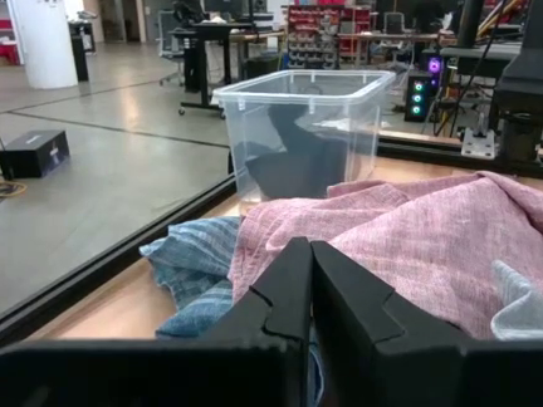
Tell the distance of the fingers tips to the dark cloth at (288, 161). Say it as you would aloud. Thirty-nine centimetres
